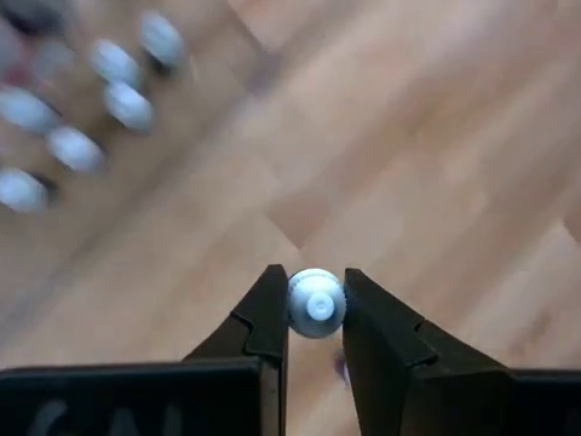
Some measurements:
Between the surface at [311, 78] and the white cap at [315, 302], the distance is 7.9 inches.
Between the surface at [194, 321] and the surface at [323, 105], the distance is 6.5 inches.
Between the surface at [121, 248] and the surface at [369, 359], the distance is 7.8 inches.
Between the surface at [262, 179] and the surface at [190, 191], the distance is 1.8 inches.
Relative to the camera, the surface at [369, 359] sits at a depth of 3.1 inches.
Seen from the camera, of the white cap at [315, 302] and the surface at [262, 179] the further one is the surface at [262, 179].
